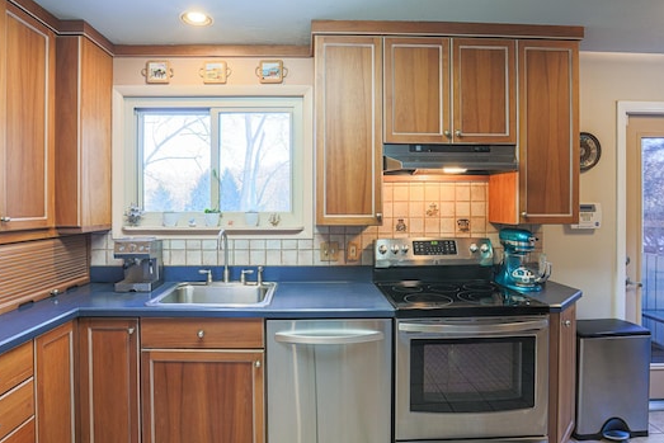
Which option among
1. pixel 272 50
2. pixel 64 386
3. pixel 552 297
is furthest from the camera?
pixel 272 50

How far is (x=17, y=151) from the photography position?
1.90 meters

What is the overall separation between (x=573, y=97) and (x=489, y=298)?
127 cm

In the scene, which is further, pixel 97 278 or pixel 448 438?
pixel 97 278

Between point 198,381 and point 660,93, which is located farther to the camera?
point 660,93

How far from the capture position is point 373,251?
100 inches

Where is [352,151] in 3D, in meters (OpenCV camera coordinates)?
(0.11, -0.38, 2.29)

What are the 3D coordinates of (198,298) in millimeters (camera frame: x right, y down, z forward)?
(-805, 468, 2492)

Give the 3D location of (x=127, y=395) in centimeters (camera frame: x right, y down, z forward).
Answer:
(-96, 82, 193)

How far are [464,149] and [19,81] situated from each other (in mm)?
2234

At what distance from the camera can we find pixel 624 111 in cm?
275

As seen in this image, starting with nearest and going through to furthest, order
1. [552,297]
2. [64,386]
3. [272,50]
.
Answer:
[64,386] < [552,297] < [272,50]

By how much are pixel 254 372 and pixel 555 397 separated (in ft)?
4.84

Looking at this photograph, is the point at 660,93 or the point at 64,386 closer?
the point at 64,386

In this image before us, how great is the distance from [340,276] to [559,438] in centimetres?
141

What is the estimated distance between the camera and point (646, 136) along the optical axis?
282 centimetres

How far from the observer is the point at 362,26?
227 centimetres

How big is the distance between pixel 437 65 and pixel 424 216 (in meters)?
0.90

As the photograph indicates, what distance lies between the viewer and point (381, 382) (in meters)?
1.95

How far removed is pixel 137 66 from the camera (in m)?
2.56

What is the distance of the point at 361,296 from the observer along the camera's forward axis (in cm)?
221

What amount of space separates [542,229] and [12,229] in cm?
297

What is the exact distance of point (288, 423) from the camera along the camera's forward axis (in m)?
1.95
